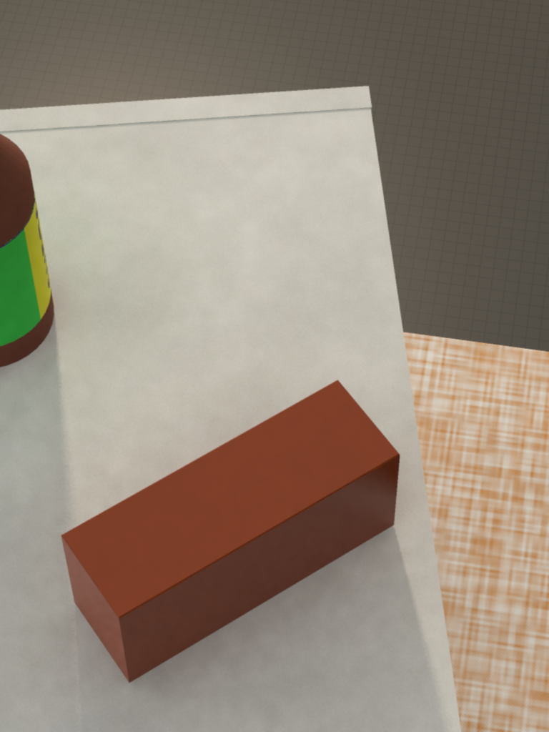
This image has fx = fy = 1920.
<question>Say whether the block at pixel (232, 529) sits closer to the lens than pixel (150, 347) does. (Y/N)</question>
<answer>Y</answer>
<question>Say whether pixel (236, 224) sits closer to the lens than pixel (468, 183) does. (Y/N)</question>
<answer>Y</answer>
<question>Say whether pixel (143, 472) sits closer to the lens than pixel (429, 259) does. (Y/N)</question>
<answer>Y</answer>
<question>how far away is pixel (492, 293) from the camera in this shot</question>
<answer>I'd estimate 6.8 ft.</answer>
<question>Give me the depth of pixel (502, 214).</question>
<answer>Pixel (502, 214) sits about 7.0 ft away.</answer>
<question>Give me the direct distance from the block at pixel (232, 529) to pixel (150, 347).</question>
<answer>Roughly 0.5 ft.</answer>
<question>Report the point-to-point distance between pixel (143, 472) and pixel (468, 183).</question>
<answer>~4.6 ft</answer>
